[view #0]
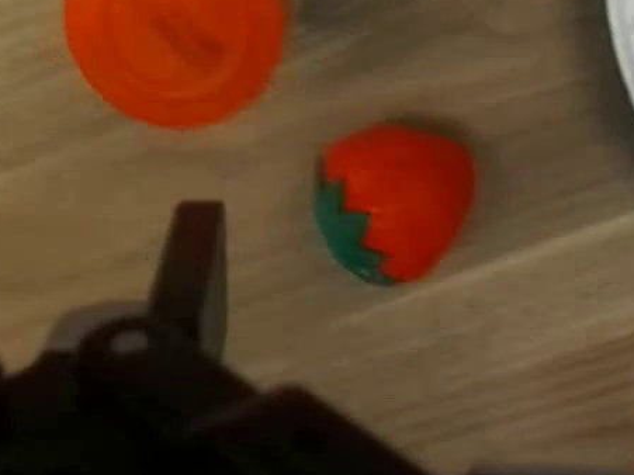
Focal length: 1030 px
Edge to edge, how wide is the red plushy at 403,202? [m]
Edge to edge, the red plushy at 403,202 spans 0.045m.
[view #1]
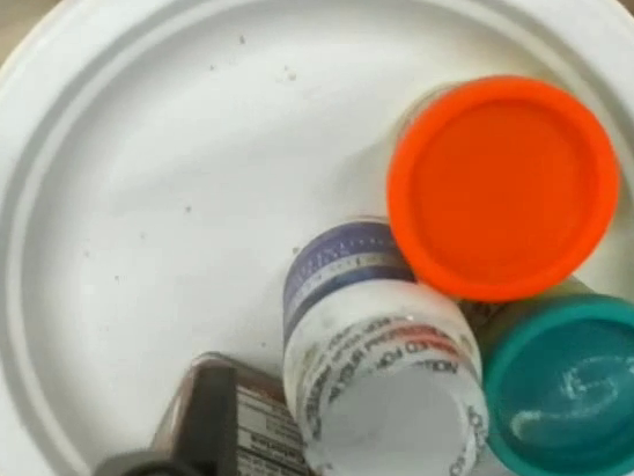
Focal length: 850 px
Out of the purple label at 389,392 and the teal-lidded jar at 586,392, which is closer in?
Measured from the camera, the closer of the purple label at 389,392 and the teal-lidded jar at 586,392 is the purple label.
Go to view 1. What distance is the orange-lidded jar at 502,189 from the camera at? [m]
The depth of the orange-lidded jar at 502,189 is 0.190m.
